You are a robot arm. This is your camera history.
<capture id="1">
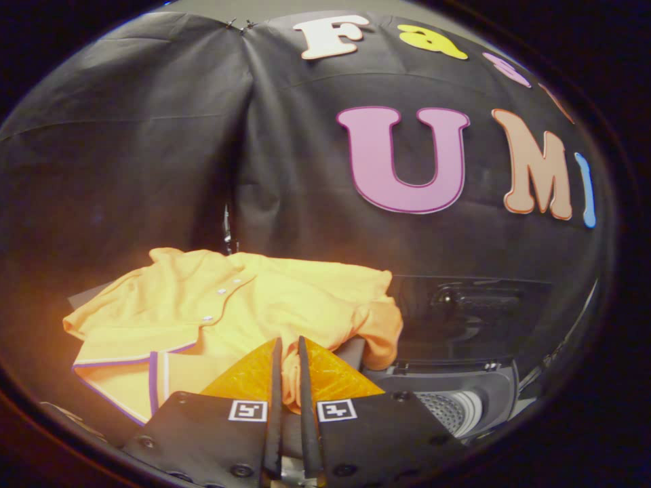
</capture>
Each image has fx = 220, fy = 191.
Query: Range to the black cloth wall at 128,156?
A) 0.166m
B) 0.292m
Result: B)
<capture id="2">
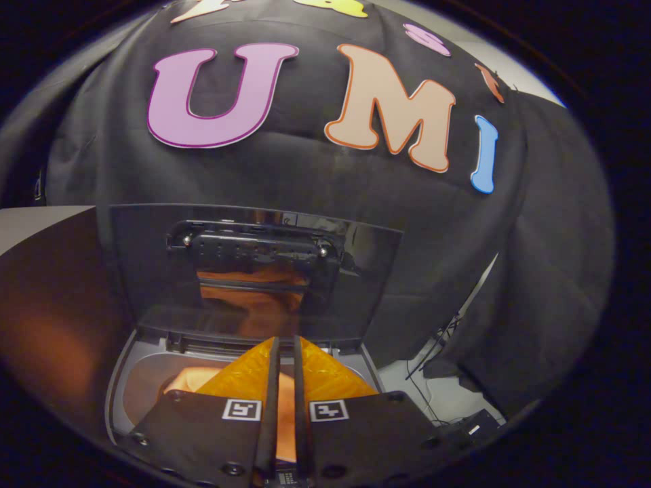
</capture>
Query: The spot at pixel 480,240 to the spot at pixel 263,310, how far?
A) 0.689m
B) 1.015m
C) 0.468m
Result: A)
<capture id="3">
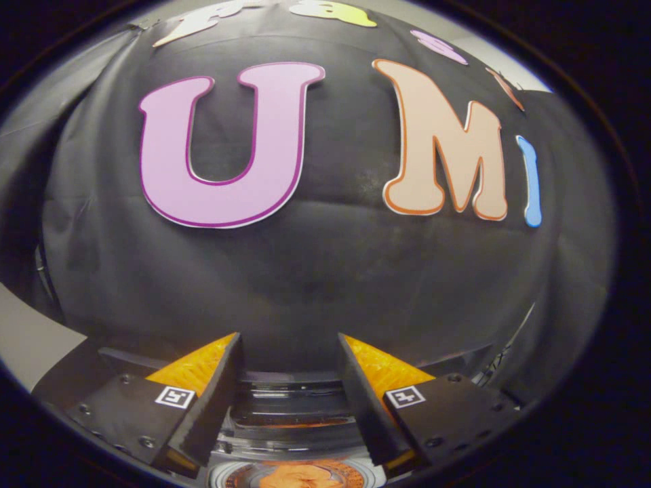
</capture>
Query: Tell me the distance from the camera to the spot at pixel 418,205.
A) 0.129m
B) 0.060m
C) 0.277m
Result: C)
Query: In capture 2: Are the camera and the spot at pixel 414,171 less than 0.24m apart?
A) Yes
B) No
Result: B)
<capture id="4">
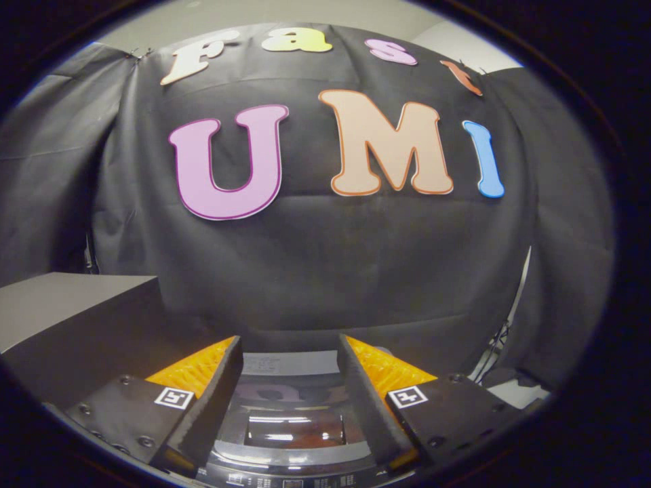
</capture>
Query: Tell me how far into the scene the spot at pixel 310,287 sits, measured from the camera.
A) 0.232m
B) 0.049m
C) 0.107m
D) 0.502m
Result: D)
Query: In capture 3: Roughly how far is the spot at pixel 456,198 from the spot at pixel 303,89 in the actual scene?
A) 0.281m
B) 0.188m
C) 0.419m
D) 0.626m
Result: A)
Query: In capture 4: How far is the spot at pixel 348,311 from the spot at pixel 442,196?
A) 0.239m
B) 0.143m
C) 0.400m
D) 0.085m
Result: C)
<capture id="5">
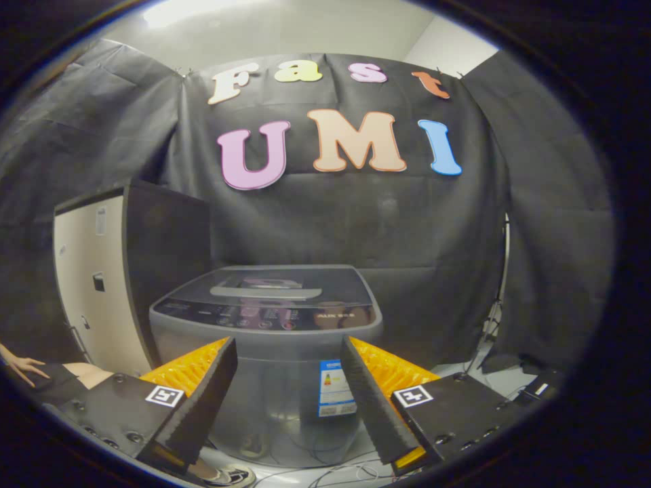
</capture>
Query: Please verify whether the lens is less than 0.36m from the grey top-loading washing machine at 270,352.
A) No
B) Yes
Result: B)
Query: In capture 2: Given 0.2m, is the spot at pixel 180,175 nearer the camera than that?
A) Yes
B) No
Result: B)
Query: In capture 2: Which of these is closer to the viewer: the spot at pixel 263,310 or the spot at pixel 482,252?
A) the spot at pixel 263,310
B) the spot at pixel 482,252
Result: A)
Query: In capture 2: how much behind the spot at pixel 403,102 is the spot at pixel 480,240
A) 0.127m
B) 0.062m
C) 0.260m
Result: C)
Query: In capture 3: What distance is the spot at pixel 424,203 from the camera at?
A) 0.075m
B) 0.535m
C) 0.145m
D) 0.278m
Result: D)
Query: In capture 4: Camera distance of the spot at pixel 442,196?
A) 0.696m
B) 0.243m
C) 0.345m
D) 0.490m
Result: D)
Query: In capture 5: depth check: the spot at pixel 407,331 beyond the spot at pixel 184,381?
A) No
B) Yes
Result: B)
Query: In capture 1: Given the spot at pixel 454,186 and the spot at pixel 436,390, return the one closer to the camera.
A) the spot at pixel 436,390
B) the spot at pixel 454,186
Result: A)
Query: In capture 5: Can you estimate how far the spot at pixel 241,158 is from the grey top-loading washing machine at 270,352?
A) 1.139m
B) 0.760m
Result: B)
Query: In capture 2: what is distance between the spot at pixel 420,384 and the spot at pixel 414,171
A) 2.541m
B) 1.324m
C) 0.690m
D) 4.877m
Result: B)
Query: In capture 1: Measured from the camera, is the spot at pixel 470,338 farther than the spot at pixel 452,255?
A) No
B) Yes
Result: A)
